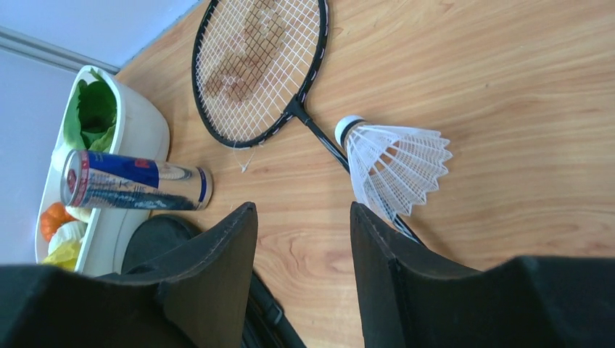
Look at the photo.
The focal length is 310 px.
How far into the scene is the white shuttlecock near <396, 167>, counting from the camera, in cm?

Roughly 21.5 cm from the viewpoint.

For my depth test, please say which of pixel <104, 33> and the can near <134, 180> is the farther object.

My answer is pixel <104, 33>.

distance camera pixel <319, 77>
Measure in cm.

Roughly 27.6 cm from the viewpoint.

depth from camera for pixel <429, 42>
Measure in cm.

Its depth is about 21.5 cm.

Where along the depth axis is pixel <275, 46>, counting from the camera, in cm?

Roughly 31.5 cm.

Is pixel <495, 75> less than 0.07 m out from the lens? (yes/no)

No

